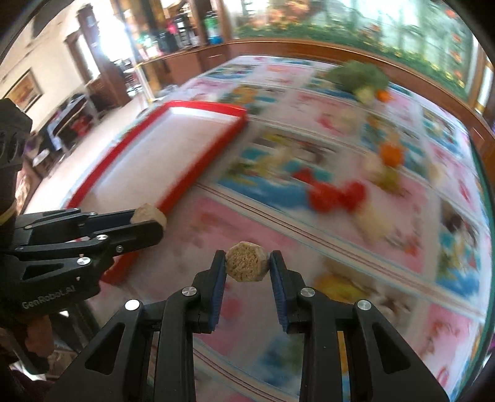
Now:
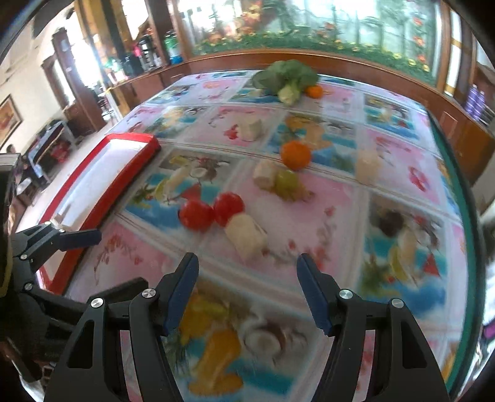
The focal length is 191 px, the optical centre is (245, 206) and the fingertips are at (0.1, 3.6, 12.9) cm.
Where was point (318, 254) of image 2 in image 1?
[414, 242]
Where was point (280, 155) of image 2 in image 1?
[377, 153]
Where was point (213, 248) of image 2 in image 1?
[341, 232]
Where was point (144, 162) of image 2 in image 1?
[234, 134]
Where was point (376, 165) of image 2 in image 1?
[440, 175]
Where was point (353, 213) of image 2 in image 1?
[430, 212]
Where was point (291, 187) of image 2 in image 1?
[395, 183]
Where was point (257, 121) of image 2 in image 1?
[350, 116]
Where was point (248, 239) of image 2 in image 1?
[380, 225]
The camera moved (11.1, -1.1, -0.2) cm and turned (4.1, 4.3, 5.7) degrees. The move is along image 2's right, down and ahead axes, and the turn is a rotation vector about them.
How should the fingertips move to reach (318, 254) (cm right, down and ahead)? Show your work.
In image 1: (414, 242)
Lens distortion: too large to triangulate
Depth by eye ≈ 15.7 cm
Right of the camera ≈ 6.4 cm
Down from the camera ≈ 4.2 cm
Offset = (right, down, depth) - fingertips = (6.4, 4.2, 15.7) - (0.1, 3.6, 12.9) = (6.3, 0.6, 2.8) cm
Is that point where the fingertips would close? no
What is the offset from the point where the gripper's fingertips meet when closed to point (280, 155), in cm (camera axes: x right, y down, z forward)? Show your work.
In image 1: (377, 153)
Lens distortion: too large to triangulate
Depth by eye ≈ 21.3 cm
Right of the camera ≈ 4.0 cm
Down from the camera ≈ -5.9 cm
Offset = (right, down, depth) - fingertips = (4.0, -5.9, 21.3) - (0.1, 3.6, 12.9) = (3.9, -9.5, 8.4) cm
Is that point where the fingertips would close? no
